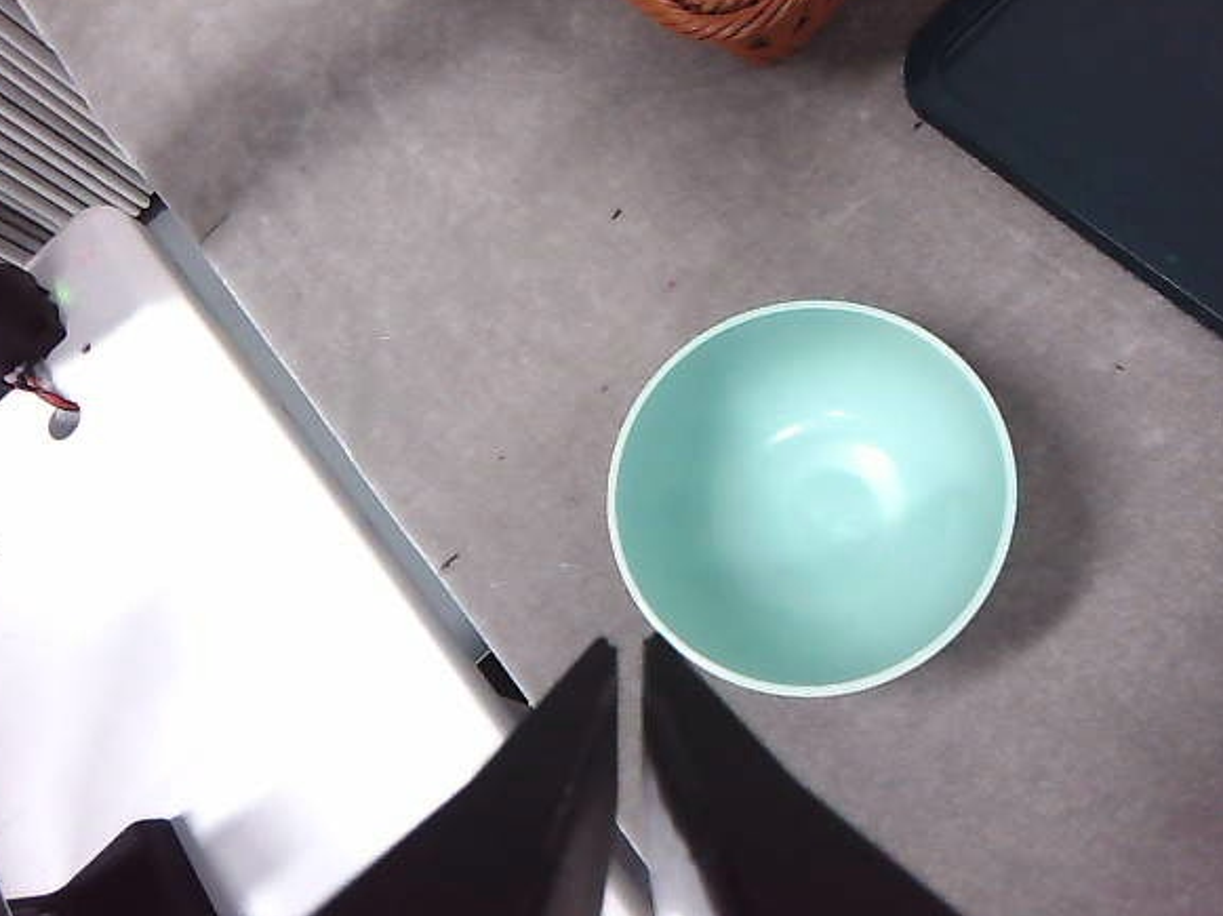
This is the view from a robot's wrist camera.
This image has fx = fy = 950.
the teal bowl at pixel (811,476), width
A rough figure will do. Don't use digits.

One hundred fifteen millimetres

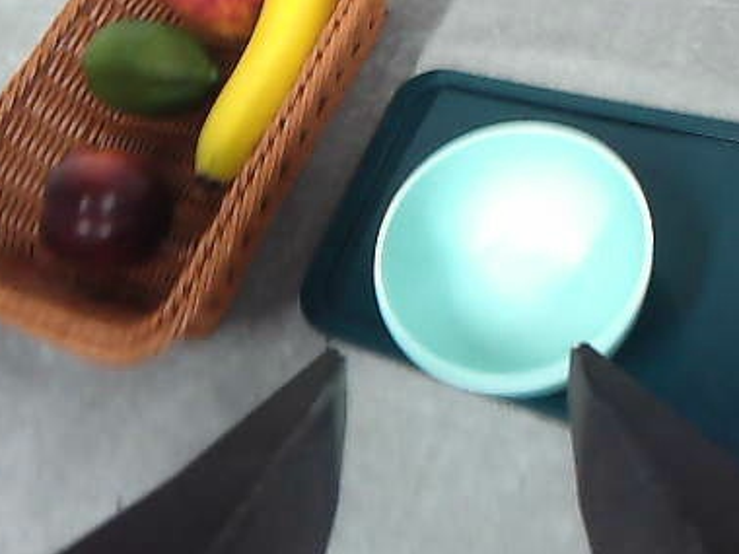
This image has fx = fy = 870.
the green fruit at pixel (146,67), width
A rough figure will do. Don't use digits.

Seventy-one millimetres

